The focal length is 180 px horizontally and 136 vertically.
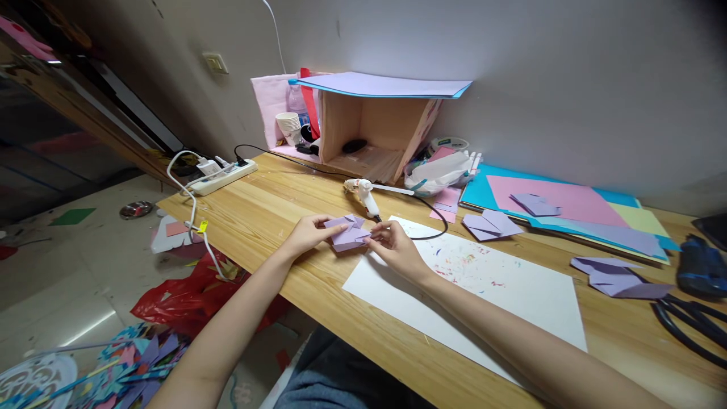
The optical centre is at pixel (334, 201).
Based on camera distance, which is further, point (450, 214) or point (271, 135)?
point (271, 135)

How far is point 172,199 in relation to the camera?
1.519ft

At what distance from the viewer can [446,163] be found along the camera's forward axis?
14.93 inches

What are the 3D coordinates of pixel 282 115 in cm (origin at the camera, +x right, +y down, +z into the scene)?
(-15.9, -34.8, 54.8)

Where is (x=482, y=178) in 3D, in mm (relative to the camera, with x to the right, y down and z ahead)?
(367, -74, 444)

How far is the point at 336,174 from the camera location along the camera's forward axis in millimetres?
507

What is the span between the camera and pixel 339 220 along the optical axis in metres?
0.323

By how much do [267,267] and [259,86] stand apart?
57.0cm

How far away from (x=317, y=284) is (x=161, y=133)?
2049 millimetres

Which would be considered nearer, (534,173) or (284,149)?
(534,173)

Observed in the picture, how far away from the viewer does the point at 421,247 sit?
1.091 ft

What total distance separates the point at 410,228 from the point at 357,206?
0.128 m

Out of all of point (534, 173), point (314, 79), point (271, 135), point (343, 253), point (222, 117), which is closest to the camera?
point (343, 253)

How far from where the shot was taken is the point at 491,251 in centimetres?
32.2

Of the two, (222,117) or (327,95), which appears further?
(222,117)

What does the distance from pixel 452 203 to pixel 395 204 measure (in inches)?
5.03

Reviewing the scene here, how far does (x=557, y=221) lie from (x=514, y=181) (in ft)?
0.465

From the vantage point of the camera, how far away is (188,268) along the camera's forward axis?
41.74 inches

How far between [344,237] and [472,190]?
13.60 inches

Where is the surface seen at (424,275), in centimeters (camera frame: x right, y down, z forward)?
(12.7, 13.9, 25.2)

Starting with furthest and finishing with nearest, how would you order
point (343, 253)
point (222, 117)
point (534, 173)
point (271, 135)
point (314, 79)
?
point (222, 117) → point (271, 135) → point (534, 173) → point (314, 79) → point (343, 253)

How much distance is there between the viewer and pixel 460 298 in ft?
0.760

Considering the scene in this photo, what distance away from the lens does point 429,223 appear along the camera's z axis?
1.219ft
